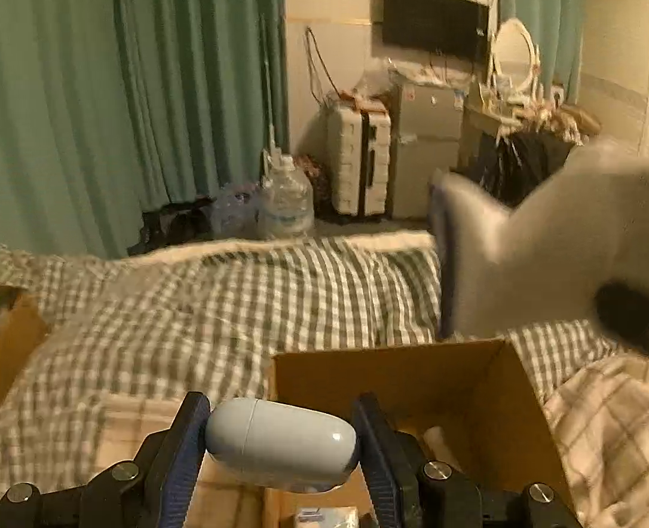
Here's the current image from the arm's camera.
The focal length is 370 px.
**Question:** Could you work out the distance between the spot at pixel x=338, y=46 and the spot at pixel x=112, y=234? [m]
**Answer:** roughly 1.63 m

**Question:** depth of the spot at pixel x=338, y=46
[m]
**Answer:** Around 1.92 m.

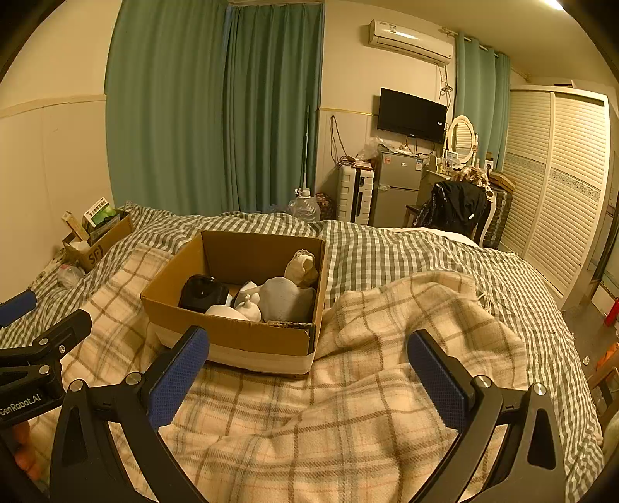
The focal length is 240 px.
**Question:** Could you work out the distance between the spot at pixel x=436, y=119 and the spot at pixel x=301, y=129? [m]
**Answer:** roughly 1.40 m

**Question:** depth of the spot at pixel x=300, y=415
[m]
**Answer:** Around 0.22 m.

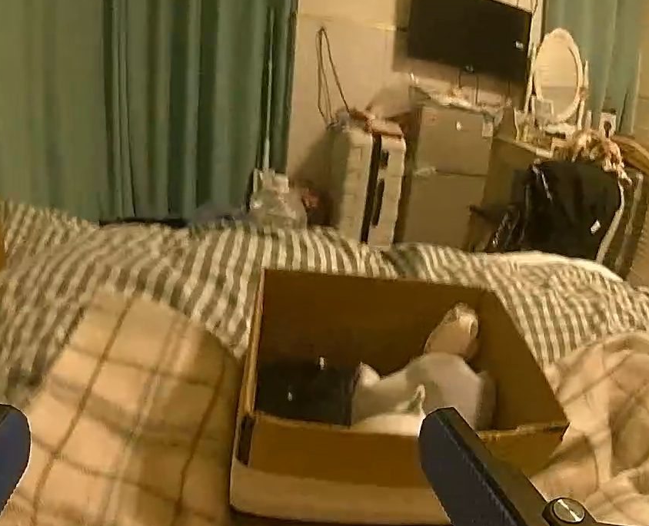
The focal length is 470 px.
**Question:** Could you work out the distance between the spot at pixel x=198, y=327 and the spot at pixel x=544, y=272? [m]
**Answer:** roughly 0.50 m

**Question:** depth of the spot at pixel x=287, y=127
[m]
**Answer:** Around 2.35 m.

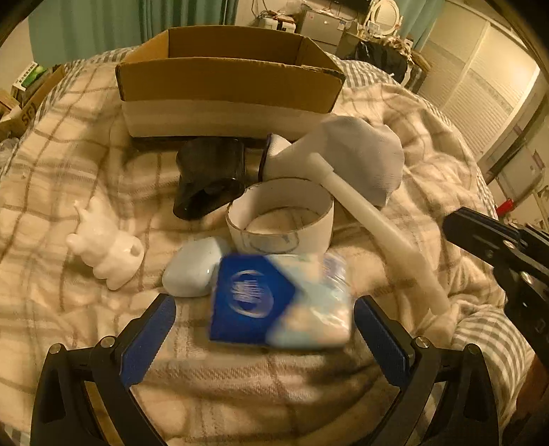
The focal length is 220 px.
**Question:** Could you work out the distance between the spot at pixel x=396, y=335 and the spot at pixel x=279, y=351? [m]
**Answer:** roughly 0.06 m

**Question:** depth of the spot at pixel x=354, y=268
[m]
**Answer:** Around 0.13 m.

